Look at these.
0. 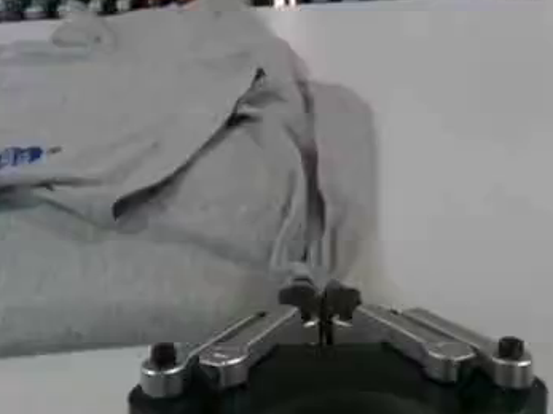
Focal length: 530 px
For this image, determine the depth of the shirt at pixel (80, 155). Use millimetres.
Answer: 326 mm
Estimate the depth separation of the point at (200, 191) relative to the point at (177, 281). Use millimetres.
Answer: 57 mm
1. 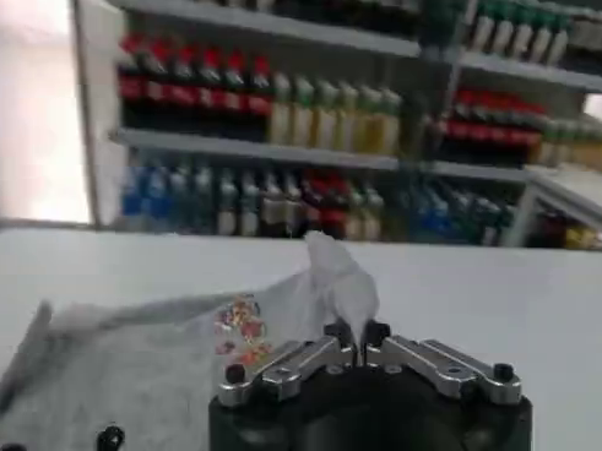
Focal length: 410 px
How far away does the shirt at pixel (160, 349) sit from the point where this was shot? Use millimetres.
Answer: 331 mm
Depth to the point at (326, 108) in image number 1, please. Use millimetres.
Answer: 1264 mm
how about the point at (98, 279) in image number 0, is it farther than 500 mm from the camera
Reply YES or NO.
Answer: NO
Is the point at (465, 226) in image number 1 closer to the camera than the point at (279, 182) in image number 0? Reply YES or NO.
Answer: NO
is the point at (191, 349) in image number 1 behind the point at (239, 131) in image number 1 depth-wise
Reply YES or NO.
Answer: NO
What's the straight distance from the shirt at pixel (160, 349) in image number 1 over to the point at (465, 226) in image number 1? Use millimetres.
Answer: 1361 mm
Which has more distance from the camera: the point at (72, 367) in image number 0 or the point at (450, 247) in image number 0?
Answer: The point at (450, 247) in image number 0
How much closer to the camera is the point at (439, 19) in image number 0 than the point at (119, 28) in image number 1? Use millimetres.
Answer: 855 mm
